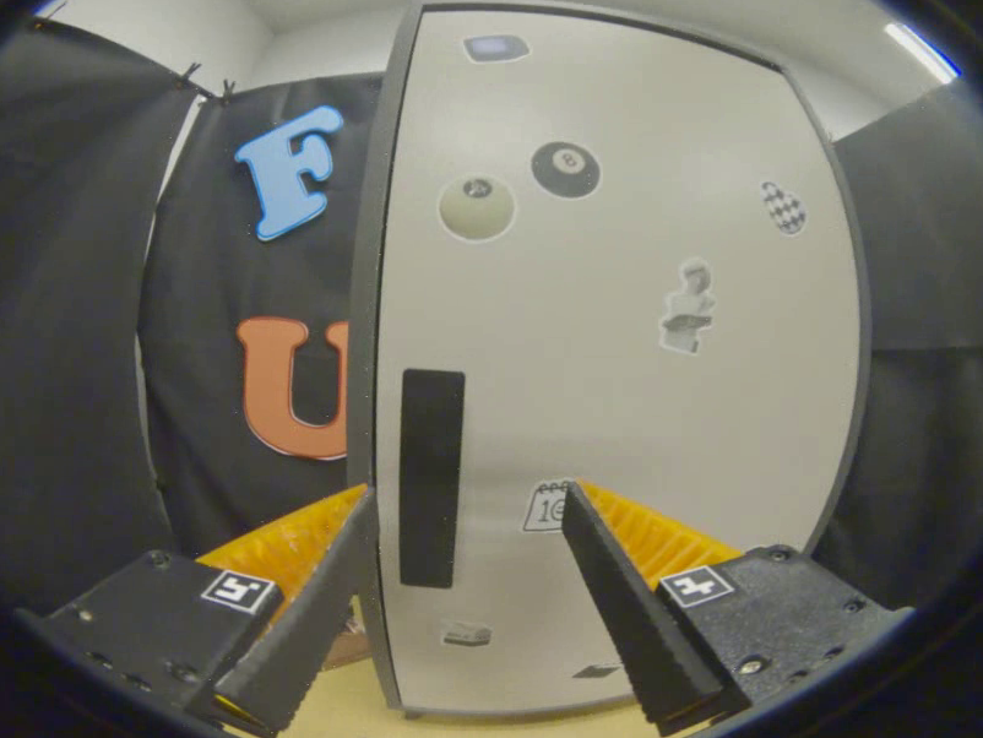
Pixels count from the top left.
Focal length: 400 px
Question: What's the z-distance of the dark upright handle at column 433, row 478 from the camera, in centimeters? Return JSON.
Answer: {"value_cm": 20.7}

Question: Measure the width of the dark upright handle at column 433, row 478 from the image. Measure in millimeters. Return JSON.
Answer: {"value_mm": 33}

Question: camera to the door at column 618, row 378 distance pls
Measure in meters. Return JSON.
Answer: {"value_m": 0.207}

